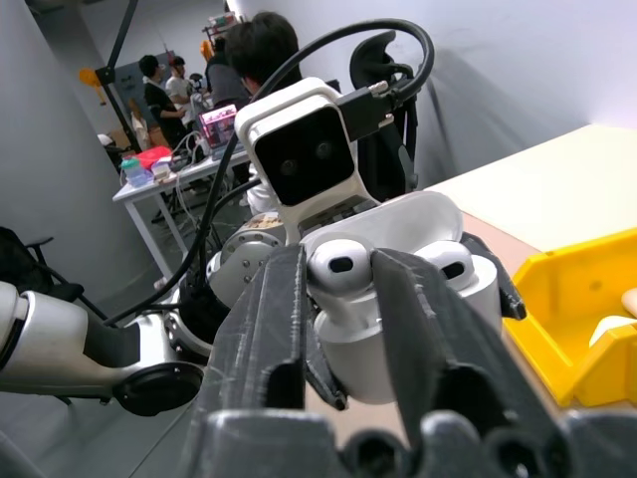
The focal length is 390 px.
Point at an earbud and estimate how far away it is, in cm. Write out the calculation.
Pixel: (339, 266)
Opposite edges: (337, 240), (342, 297)
Span in pixels = √((342 - 337)² + (297 - 240)²) = 57 px
Physical span ≈ 1.5 cm
Distance = focal length · physical span / span in pixels = 390 · 1.5 / 57 = 10.3 cm
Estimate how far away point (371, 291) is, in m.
0.110
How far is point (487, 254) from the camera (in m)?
0.143
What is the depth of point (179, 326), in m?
0.286
